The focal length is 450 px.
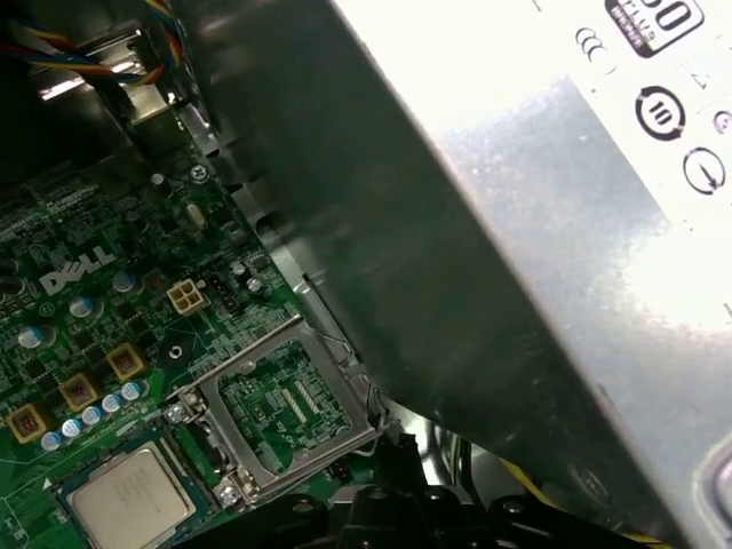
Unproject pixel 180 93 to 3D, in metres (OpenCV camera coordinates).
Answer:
(-0.076, -0.076, 0.184)

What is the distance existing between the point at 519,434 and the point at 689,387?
1.17 inches

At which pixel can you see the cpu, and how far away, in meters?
[132,495], 0.157 meters

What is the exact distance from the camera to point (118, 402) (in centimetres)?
15.9

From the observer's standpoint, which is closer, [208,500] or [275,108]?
[275,108]

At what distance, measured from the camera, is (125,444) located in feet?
0.53

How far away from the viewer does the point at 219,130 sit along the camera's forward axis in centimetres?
17.1

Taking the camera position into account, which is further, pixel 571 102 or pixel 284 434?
pixel 284 434

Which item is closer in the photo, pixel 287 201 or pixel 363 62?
pixel 363 62

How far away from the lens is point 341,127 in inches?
2.51

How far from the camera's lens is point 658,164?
0.165 feet

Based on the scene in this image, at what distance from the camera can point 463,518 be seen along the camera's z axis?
4.02 inches

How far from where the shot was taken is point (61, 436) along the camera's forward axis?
0.514 ft

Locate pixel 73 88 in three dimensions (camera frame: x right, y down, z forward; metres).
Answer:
(-0.095, -0.062, 0.145)

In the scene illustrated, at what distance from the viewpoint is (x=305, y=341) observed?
0.18 meters

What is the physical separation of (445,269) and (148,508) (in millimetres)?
154

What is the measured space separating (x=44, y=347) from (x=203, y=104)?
106 millimetres

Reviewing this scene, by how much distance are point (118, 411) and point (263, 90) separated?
0.13 meters
